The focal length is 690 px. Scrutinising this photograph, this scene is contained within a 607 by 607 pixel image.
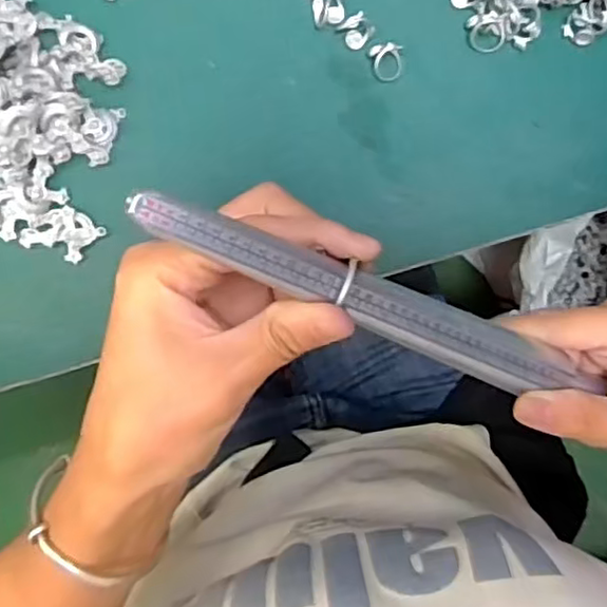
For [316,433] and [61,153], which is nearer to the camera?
[61,153]

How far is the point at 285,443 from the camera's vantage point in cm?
51.8

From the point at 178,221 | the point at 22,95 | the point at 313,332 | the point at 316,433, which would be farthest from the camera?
the point at 316,433

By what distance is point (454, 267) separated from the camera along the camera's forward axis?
112.2cm

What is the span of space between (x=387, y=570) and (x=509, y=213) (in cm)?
24.4

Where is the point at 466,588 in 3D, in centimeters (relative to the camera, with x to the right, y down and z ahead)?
(6.1, 10.6, 26.0)

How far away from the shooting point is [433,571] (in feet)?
0.88

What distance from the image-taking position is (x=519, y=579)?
10.26 inches

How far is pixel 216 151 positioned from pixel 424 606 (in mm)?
287

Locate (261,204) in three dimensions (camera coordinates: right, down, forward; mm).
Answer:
(-15, -35, 240)

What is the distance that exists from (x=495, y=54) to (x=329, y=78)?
103 mm

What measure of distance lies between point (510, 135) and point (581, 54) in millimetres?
66

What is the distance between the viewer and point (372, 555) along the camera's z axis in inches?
11.10

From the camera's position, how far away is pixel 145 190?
0.43 m

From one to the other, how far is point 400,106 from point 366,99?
0.070ft

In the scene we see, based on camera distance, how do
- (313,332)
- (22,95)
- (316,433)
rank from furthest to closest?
1. (316,433)
2. (22,95)
3. (313,332)

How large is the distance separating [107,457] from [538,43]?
34.8 centimetres

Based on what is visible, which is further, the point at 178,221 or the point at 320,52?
the point at 320,52

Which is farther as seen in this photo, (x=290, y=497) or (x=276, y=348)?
(x=290, y=497)

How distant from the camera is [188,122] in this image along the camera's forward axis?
426 mm

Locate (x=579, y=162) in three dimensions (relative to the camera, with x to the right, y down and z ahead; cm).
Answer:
(17.5, -9.0, 42.7)

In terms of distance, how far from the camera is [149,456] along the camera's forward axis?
0.22 meters

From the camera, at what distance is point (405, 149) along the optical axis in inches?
16.70
